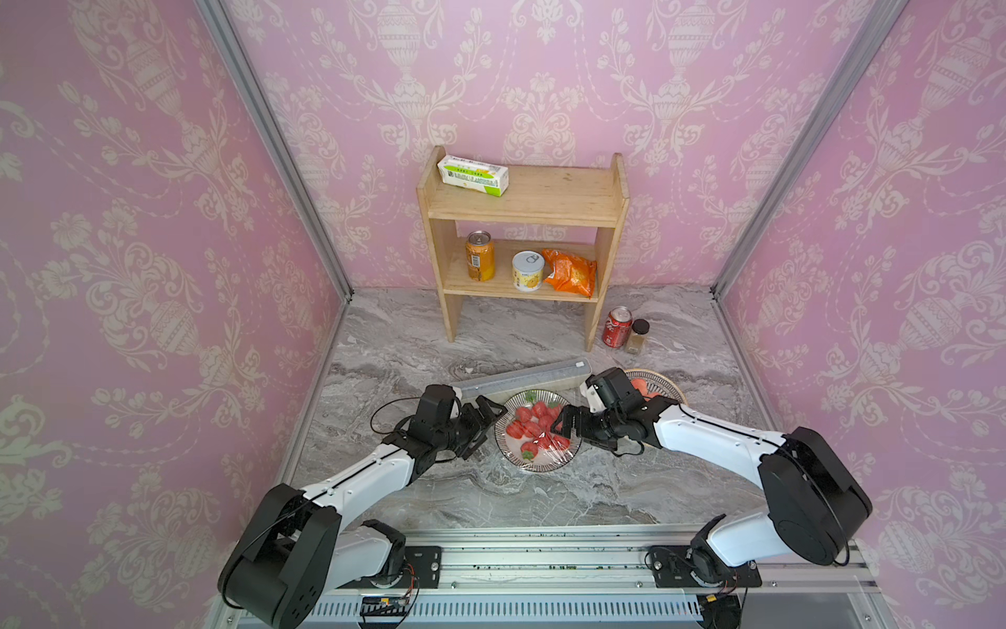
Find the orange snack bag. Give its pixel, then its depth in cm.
(570, 272), 90.3 cm
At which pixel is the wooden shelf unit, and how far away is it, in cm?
(598, 199), 80.2 cm
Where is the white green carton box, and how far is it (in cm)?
(492, 177), 77.6 cm
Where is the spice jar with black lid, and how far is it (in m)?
(641, 326), 1.011 m
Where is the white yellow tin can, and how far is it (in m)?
(527, 266), 0.904 m
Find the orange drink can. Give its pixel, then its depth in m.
(480, 245), 0.874 m
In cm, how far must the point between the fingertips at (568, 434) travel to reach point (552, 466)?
7.9
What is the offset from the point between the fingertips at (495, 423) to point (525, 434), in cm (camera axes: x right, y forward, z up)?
6.8, 3.3, -3.4
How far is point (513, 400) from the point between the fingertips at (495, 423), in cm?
9.7
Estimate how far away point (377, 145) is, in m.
0.912
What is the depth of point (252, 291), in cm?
83.5
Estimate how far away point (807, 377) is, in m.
0.909
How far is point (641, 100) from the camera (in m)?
0.834
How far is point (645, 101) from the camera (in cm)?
83.7
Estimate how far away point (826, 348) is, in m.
0.852
